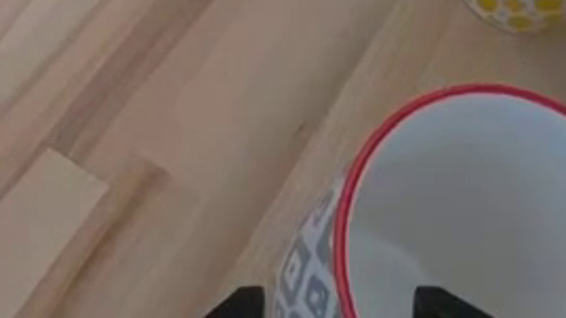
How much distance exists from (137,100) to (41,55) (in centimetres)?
6.1

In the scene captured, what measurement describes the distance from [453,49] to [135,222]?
0.645 ft

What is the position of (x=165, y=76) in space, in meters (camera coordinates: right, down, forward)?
(-0.071, -0.049, 0.416)

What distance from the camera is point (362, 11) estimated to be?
1.533ft

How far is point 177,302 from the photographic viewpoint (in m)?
0.38

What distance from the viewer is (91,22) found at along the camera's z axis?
416 mm

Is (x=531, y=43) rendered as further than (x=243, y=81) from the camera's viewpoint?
No

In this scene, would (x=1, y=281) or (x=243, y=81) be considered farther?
(x=243, y=81)

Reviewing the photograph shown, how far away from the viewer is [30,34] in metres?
0.40

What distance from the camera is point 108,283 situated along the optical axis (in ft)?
1.21

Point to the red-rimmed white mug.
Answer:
(482, 295)

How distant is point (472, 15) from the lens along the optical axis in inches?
12.15

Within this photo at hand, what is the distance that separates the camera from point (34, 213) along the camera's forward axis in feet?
1.22

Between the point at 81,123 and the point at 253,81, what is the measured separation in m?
0.11

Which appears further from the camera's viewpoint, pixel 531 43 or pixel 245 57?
pixel 245 57

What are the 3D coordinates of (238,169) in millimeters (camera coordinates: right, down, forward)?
(-26, 7, 409)

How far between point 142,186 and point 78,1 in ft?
0.40

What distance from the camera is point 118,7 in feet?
1.39
